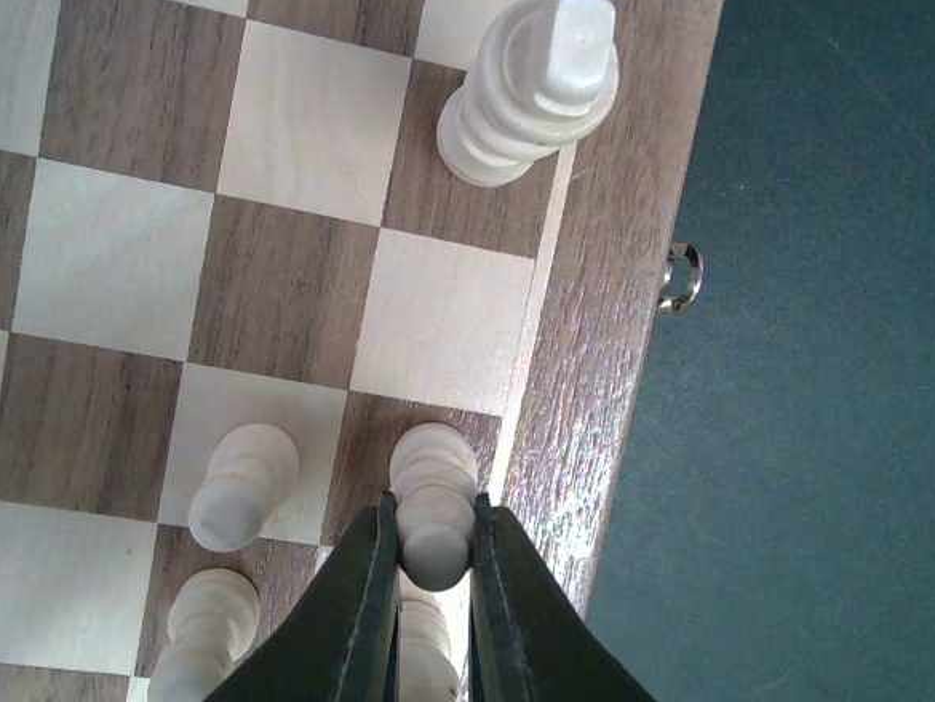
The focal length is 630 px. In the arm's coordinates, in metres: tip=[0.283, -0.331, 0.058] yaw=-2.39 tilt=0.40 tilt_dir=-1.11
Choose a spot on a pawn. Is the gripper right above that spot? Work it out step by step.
Pawn: at (256, 462)
Going straight down, the gripper lands at: (437, 539)
Error right in the picture ≈ -0.029 m
Error up in the picture ≈ 0.009 m
Picture right, in the arm's axes = (cos(yaw), sin(yaw)) = (cos(-2.39), sin(-2.39)) = (-0.731, -0.683)
Picture up, in the arm's axes = (-sin(yaw), cos(yaw)) = (0.683, -0.731)
Move = error right × picture right + error up × picture up = -0.029 × (-0.731, -0.683) + 0.009 × (0.683, -0.731) = (0.027, 0.013) m
Target = tip + move = (0.283, -0.331) + (0.027, 0.013) = (0.310, -0.318) m
Distance to move = √(0.027² + 0.013²) = 0.030 m
Lined up (within 0.02 m)? 0.030 ≥ 0.02, so no
